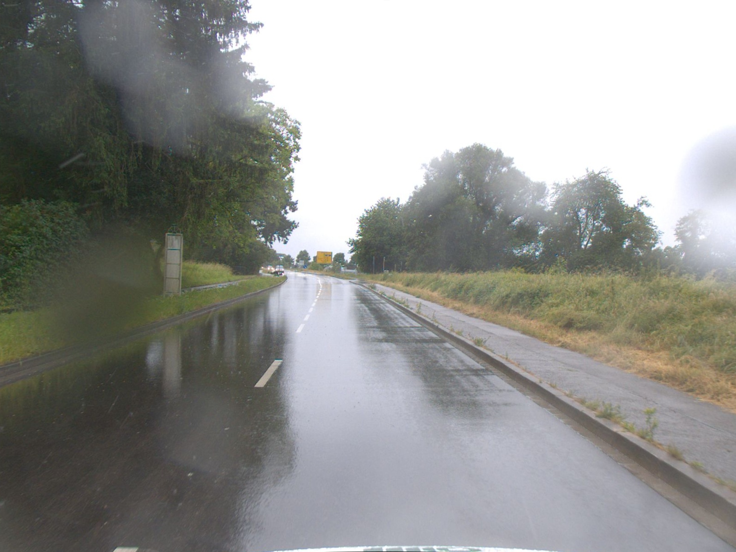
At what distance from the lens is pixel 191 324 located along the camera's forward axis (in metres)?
24.7

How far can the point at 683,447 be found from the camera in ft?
19.8

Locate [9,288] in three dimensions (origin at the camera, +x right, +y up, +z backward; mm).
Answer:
(-10010, -329, -20979)

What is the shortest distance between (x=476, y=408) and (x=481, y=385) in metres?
1.93

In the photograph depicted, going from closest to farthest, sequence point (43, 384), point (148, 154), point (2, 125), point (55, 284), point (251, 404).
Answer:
point (251, 404), point (43, 384), point (55, 284), point (2, 125), point (148, 154)

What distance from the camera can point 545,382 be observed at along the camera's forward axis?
32.0 ft

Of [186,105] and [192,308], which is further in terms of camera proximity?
[186,105]

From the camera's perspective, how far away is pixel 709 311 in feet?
45.4

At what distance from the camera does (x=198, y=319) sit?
25.8 meters

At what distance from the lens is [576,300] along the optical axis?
2009cm

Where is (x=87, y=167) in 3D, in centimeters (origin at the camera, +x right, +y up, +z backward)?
(-1021, 377, -2722)

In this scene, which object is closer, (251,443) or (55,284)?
(251,443)

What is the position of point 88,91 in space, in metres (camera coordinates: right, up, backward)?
(-9.17, 5.77, -24.49)

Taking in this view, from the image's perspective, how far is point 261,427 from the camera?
23.4 ft

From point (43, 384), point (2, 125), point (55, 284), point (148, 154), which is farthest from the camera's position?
point (148, 154)

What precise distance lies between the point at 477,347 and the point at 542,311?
752 cm

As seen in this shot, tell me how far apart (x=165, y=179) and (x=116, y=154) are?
2.24 meters

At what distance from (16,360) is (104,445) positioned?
1524 cm

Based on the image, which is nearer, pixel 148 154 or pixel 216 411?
pixel 216 411

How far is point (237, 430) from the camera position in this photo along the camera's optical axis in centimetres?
716

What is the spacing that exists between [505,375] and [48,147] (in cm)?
2661

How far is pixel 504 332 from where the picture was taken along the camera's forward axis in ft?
58.8

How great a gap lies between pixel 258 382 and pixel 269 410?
2.13 m
